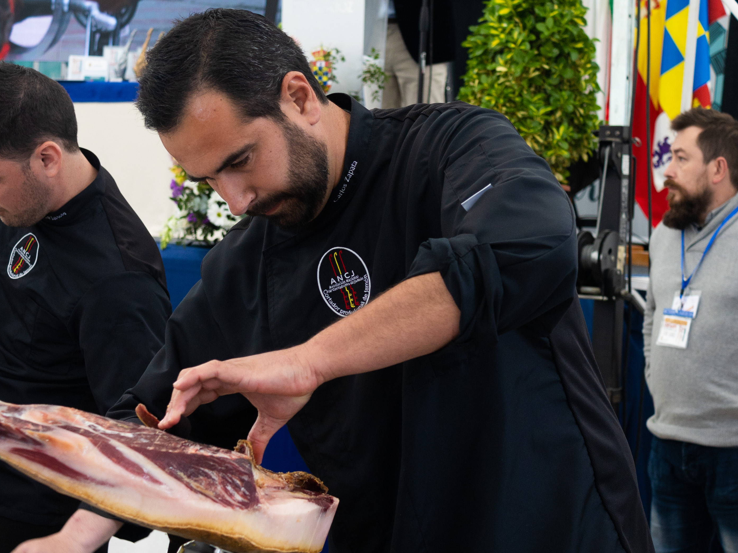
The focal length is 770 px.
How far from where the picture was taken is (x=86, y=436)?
848mm

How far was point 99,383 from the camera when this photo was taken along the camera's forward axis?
59.0 inches

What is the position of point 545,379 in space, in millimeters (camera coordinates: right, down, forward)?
(241, 141, 1072)

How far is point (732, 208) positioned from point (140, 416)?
243 cm

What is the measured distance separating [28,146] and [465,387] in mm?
1125

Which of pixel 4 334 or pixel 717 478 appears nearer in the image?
pixel 4 334

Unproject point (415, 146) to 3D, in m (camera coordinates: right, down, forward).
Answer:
(0.07, -0.19, 1.15)

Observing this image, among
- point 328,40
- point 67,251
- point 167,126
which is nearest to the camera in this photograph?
point 167,126

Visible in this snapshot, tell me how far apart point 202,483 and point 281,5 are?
124 inches

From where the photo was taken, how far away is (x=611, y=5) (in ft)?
12.3

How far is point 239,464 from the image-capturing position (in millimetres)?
935

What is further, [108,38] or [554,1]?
[108,38]

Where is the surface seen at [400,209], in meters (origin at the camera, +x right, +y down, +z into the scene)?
(0.05, -0.10, 1.15)

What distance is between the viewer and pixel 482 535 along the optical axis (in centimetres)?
107

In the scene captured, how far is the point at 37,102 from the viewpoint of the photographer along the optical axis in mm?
1653

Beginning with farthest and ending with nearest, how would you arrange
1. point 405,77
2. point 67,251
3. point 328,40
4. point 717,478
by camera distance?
point 405,77 → point 328,40 → point 717,478 → point 67,251

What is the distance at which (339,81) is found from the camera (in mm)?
3238

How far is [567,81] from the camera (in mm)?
2970

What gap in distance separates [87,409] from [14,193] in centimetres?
51

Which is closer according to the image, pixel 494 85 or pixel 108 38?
pixel 494 85

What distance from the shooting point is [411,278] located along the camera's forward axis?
2.68ft

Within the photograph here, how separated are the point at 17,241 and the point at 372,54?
6.82 feet

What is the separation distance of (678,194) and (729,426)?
0.83 meters
